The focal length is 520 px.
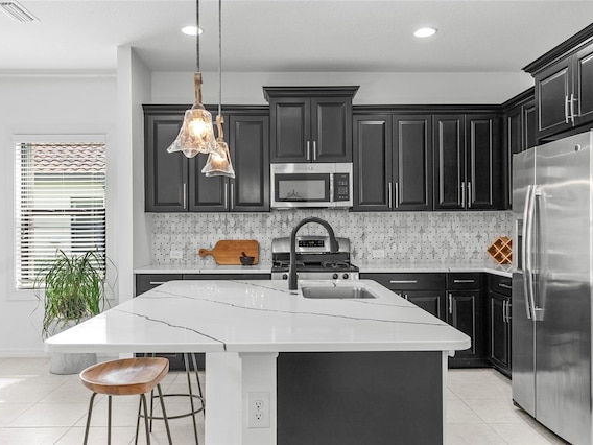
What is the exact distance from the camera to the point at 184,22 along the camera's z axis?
385 cm

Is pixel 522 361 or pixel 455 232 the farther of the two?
pixel 455 232

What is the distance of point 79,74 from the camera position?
5040 millimetres

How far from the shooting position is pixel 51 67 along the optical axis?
4.93 meters

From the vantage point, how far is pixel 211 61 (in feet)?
15.8

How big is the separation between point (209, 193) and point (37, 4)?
2.03 metres

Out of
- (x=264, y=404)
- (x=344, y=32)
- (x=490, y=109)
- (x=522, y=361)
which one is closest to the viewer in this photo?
(x=264, y=404)

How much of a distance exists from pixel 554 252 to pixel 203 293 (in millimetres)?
2026

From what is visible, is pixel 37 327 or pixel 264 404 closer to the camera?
pixel 264 404

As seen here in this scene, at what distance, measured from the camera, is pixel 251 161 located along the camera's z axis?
190 inches

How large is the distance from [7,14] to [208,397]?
3.07 m

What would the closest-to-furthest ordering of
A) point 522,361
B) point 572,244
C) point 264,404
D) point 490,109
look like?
point 264,404
point 572,244
point 522,361
point 490,109

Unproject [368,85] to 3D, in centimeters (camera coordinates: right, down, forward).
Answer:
(71, -137, 520)

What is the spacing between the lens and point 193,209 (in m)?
4.82

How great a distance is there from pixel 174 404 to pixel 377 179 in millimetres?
2631

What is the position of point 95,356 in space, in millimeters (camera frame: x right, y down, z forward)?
(-1840, 1228, 4706)

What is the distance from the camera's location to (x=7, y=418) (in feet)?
11.3

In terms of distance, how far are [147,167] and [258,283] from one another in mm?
2154

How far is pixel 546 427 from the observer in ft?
10.5

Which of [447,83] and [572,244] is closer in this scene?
[572,244]

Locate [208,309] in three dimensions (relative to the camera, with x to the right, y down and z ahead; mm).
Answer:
(-381, 377, 2231)

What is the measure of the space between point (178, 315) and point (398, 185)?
10.5 ft

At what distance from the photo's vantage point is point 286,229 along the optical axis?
516cm
